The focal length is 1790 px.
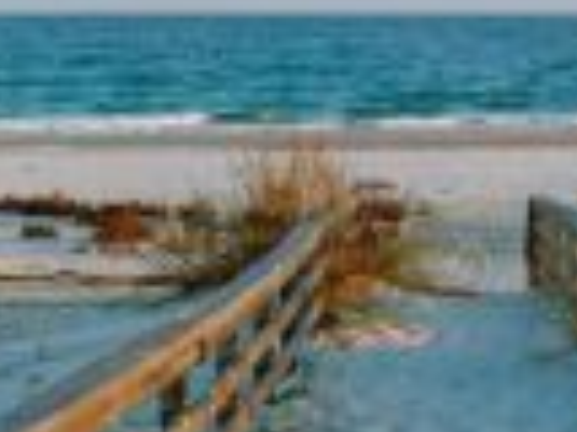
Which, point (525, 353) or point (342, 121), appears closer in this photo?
point (525, 353)

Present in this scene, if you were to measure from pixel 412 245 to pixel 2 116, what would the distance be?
106 feet

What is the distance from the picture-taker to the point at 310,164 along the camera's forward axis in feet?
44.5

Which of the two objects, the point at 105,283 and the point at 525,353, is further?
the point at 105,283

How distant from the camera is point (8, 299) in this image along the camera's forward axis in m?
13.8

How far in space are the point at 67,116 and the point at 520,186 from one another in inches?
895

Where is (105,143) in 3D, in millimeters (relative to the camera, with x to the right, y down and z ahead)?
(-3414, -1388, 34487)

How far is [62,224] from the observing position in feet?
67.3

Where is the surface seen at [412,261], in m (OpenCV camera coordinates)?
(0.96, 0.35, 13.56)

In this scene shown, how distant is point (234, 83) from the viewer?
61.0 metres

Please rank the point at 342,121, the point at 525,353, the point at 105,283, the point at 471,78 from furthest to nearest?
the point at 471,78, the point at 342,121, the point at 105,283, the point at 525,353

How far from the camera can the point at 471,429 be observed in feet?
27.7

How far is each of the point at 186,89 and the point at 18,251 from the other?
130 feet

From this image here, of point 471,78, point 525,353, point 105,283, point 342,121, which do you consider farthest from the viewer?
point 471,78

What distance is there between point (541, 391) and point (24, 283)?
671 centimetres

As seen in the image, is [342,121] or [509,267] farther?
[342,121]

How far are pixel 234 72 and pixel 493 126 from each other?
99.5 ft

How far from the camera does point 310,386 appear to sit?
9.69 meters

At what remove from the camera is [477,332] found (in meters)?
11.5

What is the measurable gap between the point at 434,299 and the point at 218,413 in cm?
513

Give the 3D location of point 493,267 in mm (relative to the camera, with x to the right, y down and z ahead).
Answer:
(1851, 459, 15953)

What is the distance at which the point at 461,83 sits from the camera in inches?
2319

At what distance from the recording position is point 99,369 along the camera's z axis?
5.71m
